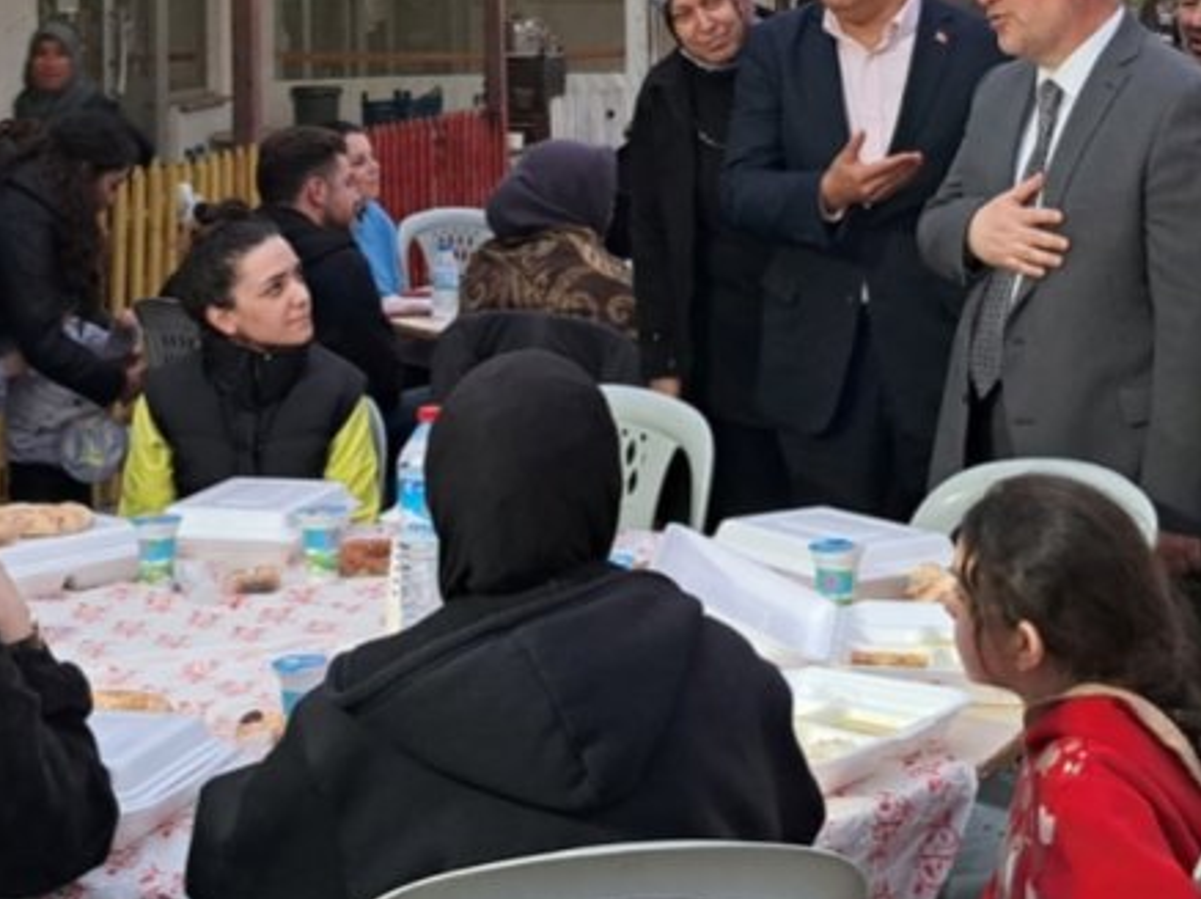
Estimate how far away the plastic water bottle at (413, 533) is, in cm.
391.0
